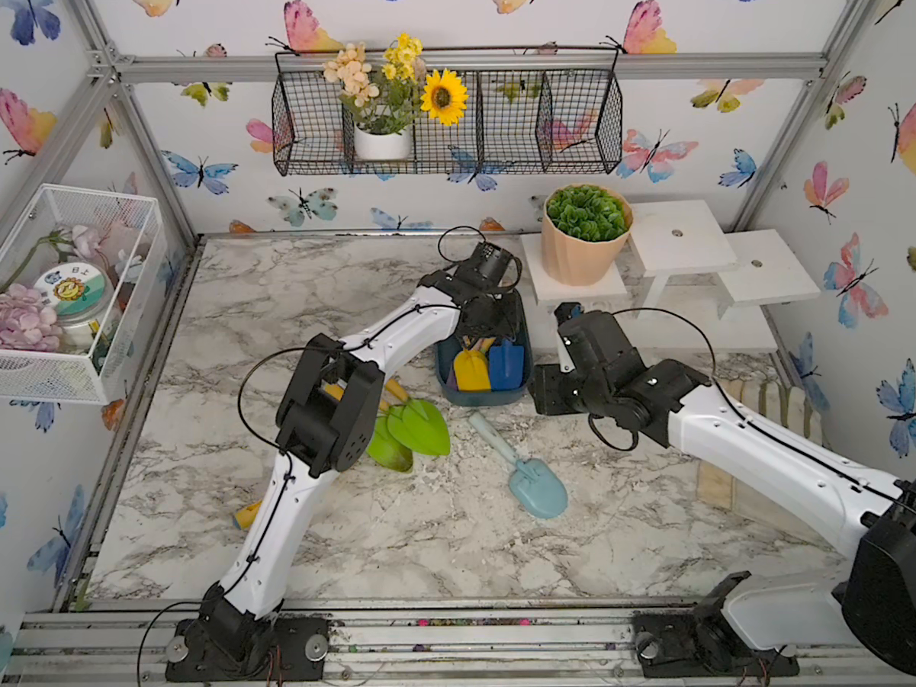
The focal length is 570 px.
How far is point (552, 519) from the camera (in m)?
0.862
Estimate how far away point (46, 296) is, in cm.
65.9
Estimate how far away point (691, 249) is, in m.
0.901
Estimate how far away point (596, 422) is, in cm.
96.8
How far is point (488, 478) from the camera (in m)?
0.904
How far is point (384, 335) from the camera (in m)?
0.652
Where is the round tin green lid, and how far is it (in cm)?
(80, 294), 66.5 cm
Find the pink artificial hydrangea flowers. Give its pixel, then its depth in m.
(17, 316), 0.609 m
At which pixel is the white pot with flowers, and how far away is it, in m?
(393, 88), 0.883 m
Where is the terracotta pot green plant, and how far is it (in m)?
(586, 226), 0.852 m
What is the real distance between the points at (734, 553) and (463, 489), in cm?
40.3
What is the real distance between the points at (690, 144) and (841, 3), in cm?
30.0
